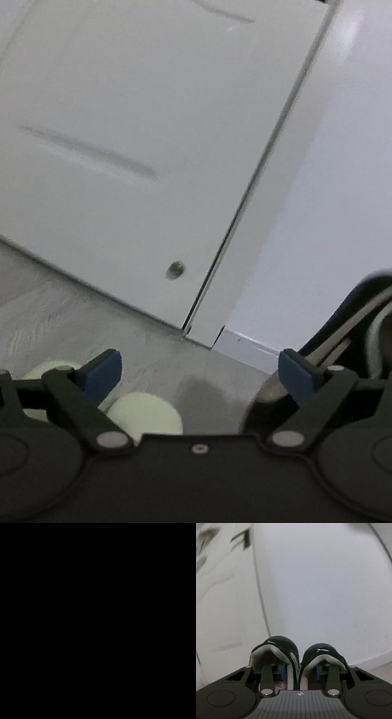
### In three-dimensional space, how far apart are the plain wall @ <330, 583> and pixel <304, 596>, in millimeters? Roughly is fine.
156

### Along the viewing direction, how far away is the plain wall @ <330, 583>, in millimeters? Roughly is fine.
544

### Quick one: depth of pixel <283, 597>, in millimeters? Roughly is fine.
603

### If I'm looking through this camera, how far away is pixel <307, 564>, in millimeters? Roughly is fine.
567

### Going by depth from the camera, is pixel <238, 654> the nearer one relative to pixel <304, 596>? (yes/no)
No.

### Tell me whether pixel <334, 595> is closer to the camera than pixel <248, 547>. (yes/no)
Yes.

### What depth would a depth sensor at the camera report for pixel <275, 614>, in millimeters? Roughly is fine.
615

